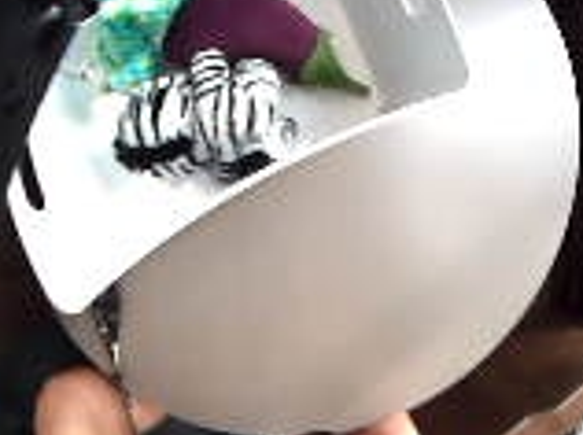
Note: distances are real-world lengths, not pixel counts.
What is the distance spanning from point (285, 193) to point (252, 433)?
1.140 ft

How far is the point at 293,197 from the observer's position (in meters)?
0.328

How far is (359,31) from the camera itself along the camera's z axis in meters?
0.288

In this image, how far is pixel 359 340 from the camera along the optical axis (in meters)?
0.358

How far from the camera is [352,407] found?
0.373 m

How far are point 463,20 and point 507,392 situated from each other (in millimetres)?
1105

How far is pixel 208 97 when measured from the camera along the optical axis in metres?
0.239

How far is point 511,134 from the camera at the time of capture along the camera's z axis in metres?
0.335

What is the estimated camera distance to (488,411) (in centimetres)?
61.6

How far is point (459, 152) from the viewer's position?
334mm

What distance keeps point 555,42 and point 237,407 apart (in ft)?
2.696

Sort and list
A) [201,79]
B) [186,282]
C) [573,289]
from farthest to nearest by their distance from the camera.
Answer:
1. [573,289]
2. [186,282]
3. [201,79]

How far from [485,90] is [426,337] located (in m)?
0.397

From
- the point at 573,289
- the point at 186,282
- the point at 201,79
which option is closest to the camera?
the point at 201,79

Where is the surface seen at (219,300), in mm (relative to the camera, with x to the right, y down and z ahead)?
(-88, 93, 334)

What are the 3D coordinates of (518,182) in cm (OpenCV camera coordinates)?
(35.4, -6.9, 34.6)

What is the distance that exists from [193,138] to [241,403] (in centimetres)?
33.2

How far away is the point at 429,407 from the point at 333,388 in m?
0.676

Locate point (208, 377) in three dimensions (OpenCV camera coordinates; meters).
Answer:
(-0.123, 0.199, 0.343)

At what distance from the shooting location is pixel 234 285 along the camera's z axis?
1.095 feet

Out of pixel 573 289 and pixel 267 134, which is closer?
pixel 267 134

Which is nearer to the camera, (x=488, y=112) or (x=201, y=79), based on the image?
(x=201, y=79)
